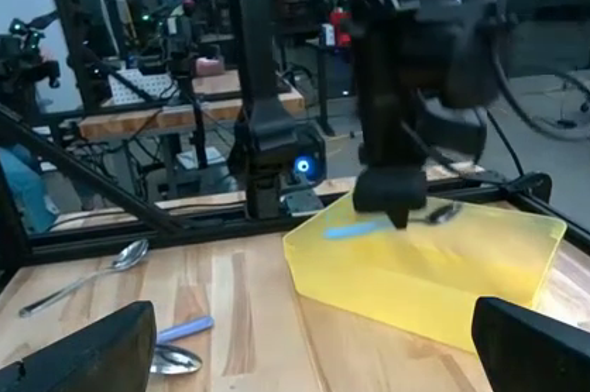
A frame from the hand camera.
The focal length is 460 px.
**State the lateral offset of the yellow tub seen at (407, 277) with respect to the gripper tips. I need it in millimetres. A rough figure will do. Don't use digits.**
One hundred two millimetres right

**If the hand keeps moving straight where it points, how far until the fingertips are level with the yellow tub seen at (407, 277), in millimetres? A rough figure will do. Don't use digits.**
Two hundred ninety millimetres

